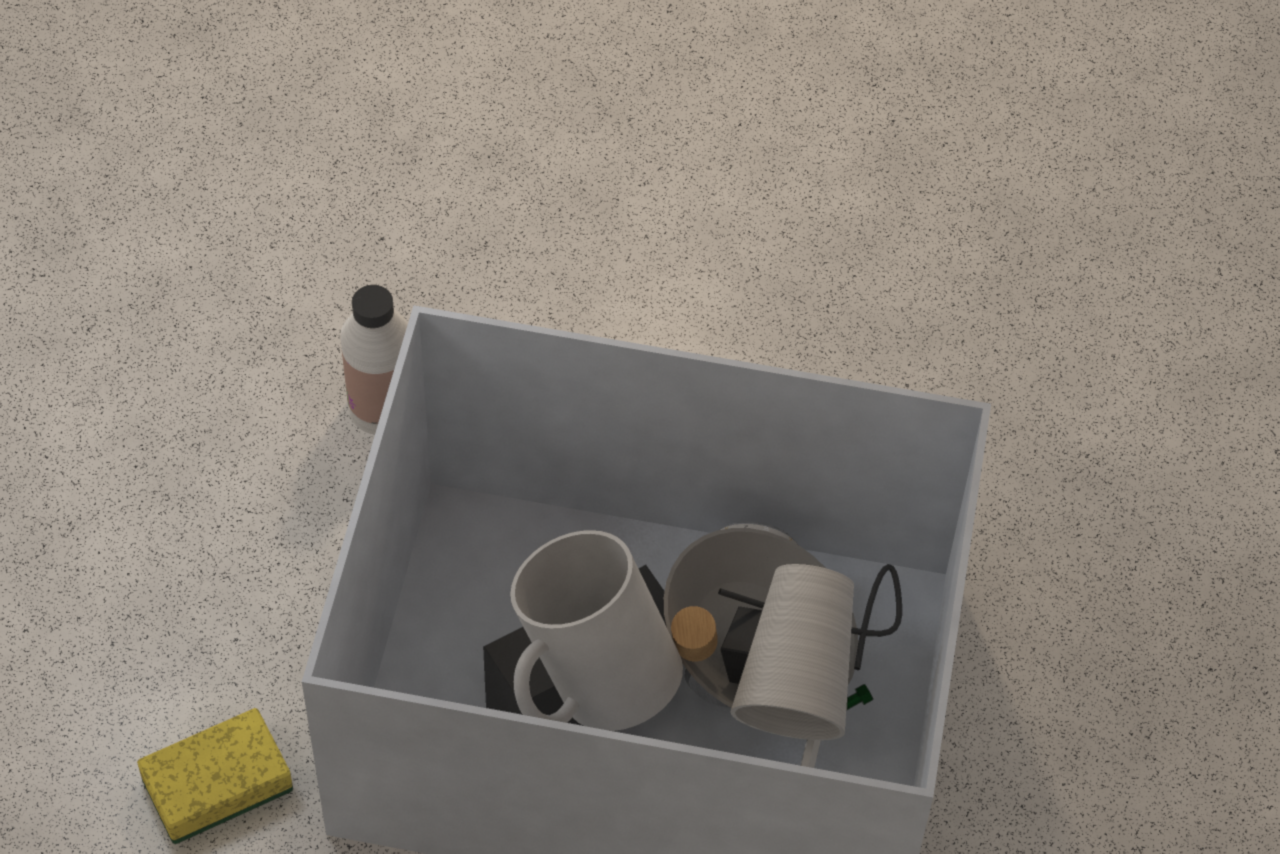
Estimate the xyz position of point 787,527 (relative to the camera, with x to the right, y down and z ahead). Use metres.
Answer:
(0.108, 0.074, 2.037)

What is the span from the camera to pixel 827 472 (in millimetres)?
1968

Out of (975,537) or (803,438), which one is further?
(975,537)

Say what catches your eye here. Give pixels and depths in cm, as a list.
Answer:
- bottle (370, 353): 202.6 cm
- sponge (215, 775): 191.4 cm

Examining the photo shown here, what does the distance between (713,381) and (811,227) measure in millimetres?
364

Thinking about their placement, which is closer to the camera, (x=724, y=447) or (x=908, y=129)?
(x=724, y=447)

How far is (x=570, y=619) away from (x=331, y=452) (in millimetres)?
315

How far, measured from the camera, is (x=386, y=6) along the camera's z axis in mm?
2353

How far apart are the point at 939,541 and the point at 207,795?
55.3 centimetres

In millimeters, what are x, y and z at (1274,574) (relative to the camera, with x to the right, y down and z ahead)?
(471, 110, 2059)

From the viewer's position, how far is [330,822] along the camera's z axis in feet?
6.25

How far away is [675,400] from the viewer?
6.333 feet

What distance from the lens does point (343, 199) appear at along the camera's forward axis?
2236 mm

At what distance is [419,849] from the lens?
1.91m

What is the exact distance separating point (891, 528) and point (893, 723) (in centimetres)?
14.2

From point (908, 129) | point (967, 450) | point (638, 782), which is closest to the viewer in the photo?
point (638, 782)

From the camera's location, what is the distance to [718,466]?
6.523ft

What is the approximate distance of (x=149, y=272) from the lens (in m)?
2.19
